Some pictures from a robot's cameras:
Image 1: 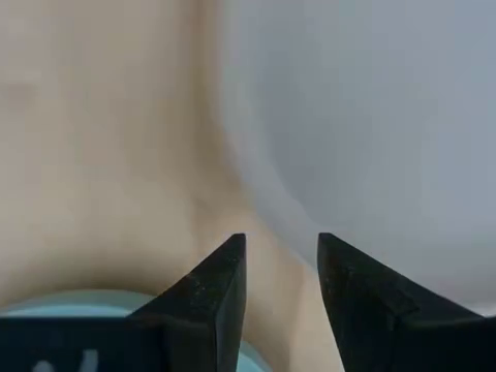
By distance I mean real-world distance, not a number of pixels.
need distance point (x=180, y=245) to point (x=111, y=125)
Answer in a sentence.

Measured point to point, point (x=180, y=245) and point (x=111, y=125) are 5.2 cm apart.

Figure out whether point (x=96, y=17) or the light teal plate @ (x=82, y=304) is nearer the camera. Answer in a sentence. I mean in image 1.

Depth-wise, of the light teal plate @ (x=82, y=304) and point (x=96, y=17), the nearer is point (x=96, y=17).

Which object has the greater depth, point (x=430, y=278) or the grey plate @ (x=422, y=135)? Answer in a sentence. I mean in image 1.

Of the two, point (x=430, y=278) and the grey plate @ (x=422, y=135), the farther is point (x=430, y=278).

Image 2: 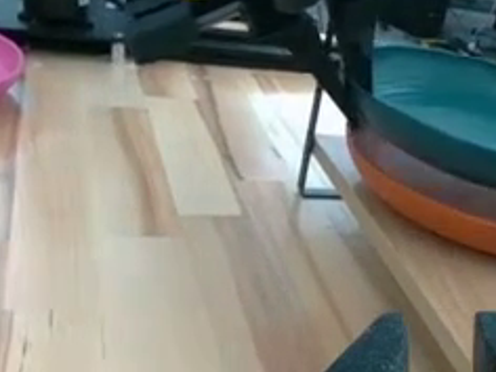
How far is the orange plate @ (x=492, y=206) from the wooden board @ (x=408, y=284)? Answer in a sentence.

The 3D distance between the orange plate @ (x=492, y=206) and the wooden board @ (x=408, y=284) comes to 6.3 cm.

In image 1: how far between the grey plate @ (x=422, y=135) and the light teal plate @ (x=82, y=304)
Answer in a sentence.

Taking depth into account, the grey plate @ (x=422, y=135) and the light teal plate @ (x=82, y=304) are 14.3 cm apart.

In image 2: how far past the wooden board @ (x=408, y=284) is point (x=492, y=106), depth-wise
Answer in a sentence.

The camera's distance to point (x=492, y=106) is greater than its distance to the wooden board @ (x=408, y=284) by 11.8 cm.

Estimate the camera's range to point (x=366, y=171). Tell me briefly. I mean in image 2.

Point (x=366, y=171) lies at roughly 36.7 cm from the camera.

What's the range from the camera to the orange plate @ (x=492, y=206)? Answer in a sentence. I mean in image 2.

The distance from the camera to the orange plate @ (x=492, y=206) is 33.9 cm.

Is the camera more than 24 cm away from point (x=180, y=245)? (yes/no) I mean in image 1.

No

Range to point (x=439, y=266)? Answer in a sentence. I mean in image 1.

From where the picture was taken, point (x=439, y=266) is about 13.8 cm away.

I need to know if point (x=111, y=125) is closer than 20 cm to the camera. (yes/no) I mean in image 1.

Yes

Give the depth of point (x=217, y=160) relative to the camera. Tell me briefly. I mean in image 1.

The camera is separated from point (x=217, y=160) by 12.1 cm.

